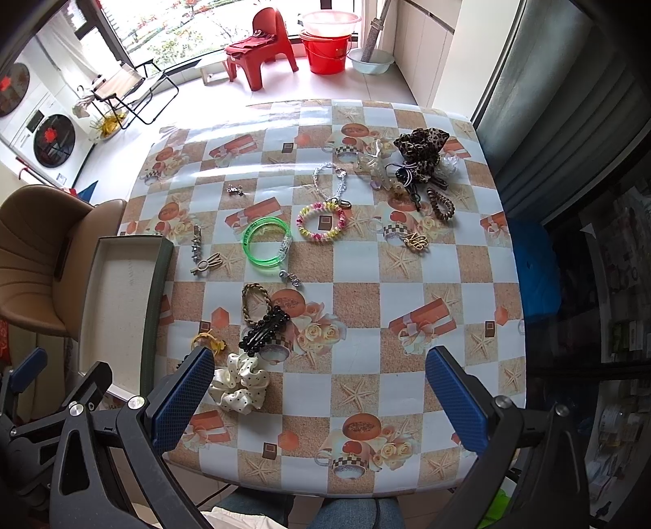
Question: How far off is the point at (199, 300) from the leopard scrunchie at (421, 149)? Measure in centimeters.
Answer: 44.3 centimeters

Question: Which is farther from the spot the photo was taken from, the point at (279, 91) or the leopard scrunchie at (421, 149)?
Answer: the point at (279, 91)

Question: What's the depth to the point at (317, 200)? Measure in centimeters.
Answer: 38.9 centimeters

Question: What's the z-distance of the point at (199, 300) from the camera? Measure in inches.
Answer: 14.1 inches

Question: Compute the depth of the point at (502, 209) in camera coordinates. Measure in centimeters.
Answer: 36.9 centimeters

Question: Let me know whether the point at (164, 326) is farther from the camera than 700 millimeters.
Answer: no

